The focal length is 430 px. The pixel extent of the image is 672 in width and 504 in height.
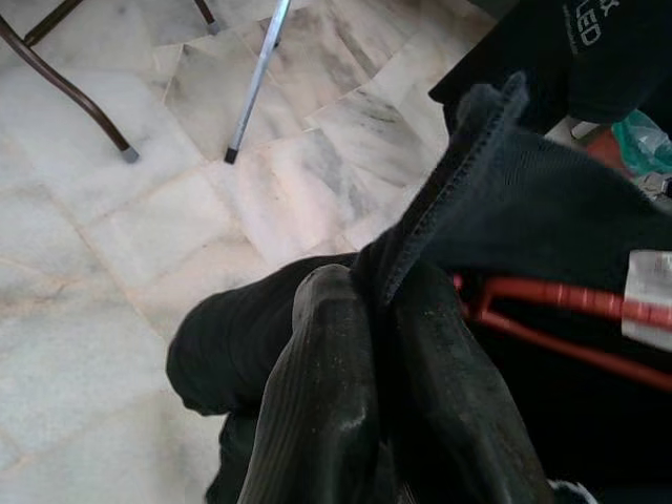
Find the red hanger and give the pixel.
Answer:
(546, 316)

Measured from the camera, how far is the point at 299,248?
90.2 cm

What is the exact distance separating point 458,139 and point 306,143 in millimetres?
997

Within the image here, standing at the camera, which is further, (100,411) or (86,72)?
(86,72)

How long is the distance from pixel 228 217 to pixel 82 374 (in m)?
0.372

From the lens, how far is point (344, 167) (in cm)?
105.6

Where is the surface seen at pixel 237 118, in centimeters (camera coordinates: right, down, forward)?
(-23.4, -30.0, 96.3)

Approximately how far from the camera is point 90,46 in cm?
86.4

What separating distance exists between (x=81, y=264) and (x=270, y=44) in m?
0.523

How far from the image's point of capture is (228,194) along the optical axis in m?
0.878

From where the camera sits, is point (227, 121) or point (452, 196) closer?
point (452, 196)

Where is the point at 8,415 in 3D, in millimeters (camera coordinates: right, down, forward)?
(-463, 230, 591)

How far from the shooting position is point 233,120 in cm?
95.6

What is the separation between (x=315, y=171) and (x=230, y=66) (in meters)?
0.328

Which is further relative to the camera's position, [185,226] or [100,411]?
[185,226]

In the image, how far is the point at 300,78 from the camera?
1.117m

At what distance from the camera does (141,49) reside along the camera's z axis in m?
0.918

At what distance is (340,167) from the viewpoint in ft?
3.441
